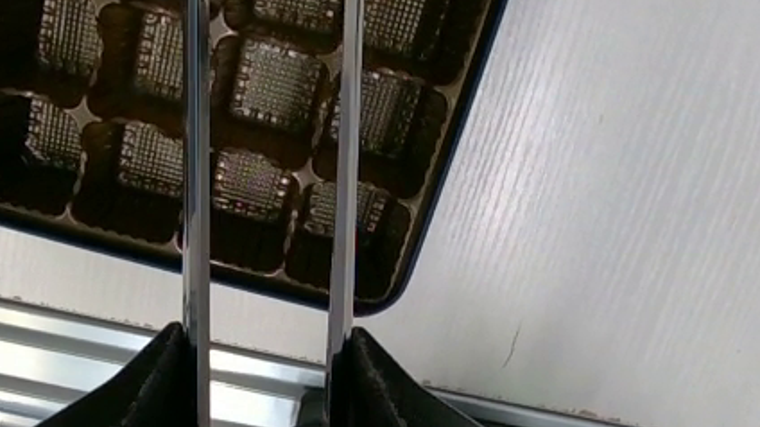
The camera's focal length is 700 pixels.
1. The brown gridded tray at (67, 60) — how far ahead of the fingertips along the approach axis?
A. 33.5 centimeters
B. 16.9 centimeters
B
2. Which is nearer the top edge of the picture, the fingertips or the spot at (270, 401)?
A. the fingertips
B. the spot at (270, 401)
A
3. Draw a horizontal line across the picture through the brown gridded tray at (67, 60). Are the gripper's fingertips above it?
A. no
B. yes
A
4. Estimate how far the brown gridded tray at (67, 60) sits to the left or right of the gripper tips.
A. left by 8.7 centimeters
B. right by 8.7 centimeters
A
